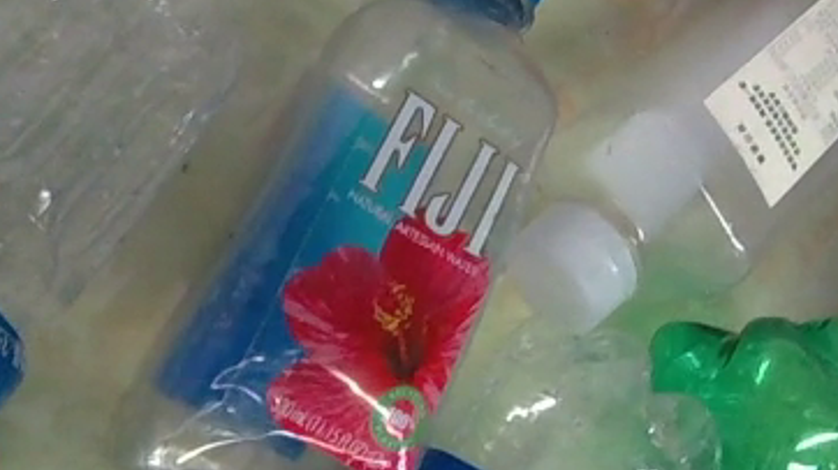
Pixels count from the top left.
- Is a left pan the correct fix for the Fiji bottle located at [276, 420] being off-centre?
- Yes
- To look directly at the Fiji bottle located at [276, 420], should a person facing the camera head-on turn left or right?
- Right
